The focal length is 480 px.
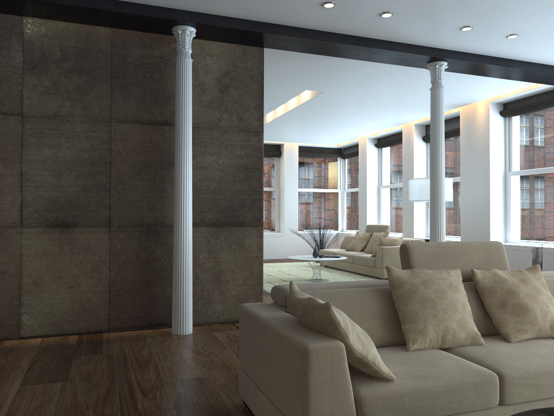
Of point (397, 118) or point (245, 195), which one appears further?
point (397, 118)

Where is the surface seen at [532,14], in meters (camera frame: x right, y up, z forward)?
(2.38, 1.80, 4.48)

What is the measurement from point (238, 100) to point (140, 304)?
228 centimetres

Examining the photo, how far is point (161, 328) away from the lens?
473cm

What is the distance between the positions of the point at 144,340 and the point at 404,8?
3.79m

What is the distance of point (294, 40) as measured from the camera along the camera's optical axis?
16.0 feet

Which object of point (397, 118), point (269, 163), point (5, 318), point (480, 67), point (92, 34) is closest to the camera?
point (5, 318)

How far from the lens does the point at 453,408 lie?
7.06ft

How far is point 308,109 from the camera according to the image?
8.45 m

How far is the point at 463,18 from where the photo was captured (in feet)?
15.0

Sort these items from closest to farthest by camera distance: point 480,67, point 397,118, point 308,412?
point 308,412 → point 480,67 → point 397,118

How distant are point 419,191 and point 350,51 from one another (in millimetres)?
3239

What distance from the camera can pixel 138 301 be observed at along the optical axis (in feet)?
15.2

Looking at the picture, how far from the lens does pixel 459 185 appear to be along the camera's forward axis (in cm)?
905

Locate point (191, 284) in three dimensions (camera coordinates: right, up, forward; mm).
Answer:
(-809, -727, 4556)

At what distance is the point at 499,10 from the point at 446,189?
3.63m

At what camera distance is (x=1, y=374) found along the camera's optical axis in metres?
3.36

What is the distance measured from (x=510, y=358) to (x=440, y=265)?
0.71 meters

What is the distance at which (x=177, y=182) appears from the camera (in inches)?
178

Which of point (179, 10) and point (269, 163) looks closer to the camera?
point (179, 10)

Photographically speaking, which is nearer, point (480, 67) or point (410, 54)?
point (410, 54)

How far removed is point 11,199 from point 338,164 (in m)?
10.1

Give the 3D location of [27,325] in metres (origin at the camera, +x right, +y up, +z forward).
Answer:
(-2.24, -1.05, 4.31)
